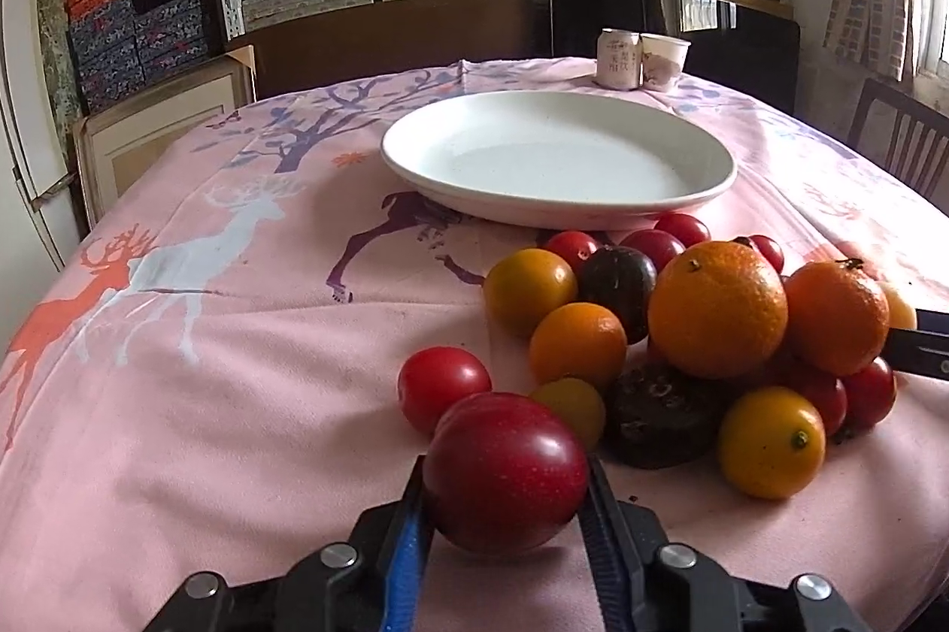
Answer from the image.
To place the yellow fruit at (769, 439) at the horizontal centre of the image, should we move it left or right?
=> Left.
From the camera's view, to reach the red fruit at (506, 470), which way must the yellow fruit at (769, 439) travel horizontally?
=> Left.
To be placed on the yellow fruit at (769, 439), does the white plate at (581, 161) have to go down or up in the frame?
=> Down.
Can you tell me if the yellow fruit at (769, 439) is right or left of the white plate at (581, 161) in this shot?
=> Right.
Is the red fruit at (506, 470) too wide to fit between the fingers when they open to 0.02 m? Answer yes or no.
=> Yes.
Compared with the red fruit at (506, 470), is the white plate at (581, 161) farther from the camera or closer to it?
=> Farther.
